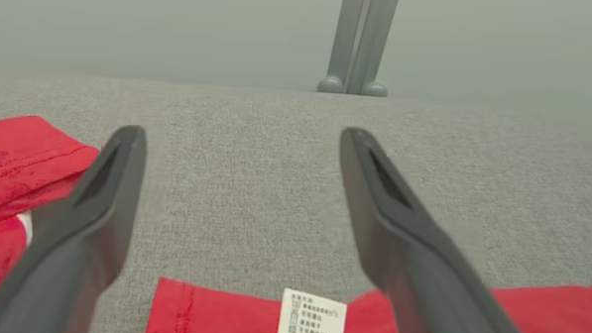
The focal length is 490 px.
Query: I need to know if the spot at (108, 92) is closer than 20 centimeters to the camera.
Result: No
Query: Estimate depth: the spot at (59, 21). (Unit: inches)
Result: 25.7 inches.
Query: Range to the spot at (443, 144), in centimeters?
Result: It's 39.9 centimeters away.
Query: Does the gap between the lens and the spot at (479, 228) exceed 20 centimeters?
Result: Yes
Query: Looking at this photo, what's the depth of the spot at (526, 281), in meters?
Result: Estimated at 0.292 meters.
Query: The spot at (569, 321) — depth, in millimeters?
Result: 248 millimeters, roughly.
